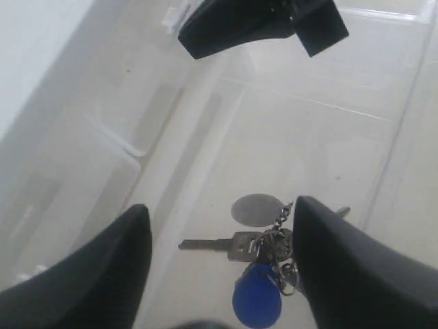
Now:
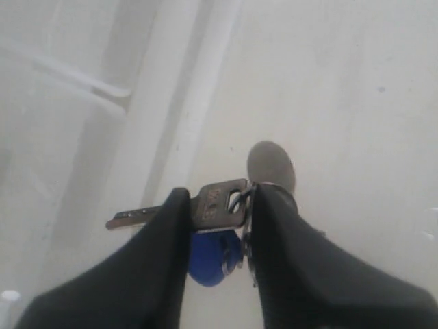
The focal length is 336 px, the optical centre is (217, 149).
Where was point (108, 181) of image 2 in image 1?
hidden
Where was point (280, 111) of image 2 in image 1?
[262, 178]
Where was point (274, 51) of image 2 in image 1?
[260, 132]
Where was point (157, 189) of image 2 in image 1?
[156, 234]
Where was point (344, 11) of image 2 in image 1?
[314, 109]
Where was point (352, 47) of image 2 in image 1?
[319, 135]
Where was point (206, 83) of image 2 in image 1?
[206, 152]
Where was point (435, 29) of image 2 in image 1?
[380, 127]
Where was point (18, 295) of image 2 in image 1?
hidden
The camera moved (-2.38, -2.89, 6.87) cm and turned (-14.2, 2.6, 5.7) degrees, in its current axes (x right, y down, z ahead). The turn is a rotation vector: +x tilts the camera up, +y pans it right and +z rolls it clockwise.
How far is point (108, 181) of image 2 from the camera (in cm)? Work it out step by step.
In image 1: hidden, so can't triangulate
Depth by eye ~ 31.9 cm
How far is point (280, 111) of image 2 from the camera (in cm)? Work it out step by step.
In image 1: (262, 178)
Lens distortion: small
With the camera's turn undone = (262, 178) rotated by (14.2, -2.6, -5.7) degrees = (245, 90)
Disparity in x = 245 - 280 = -35 px
Pixels from centre = 245 - 217 = 28 px
Depth = (focal length * move right - pixels from centre * move ahead) / disparity = (336 * (-2.38) - 28 * 6.87) / (-35) = (-799.68 - 192.36) / (-35) = -992.04 / (-35) = 28.3 cm
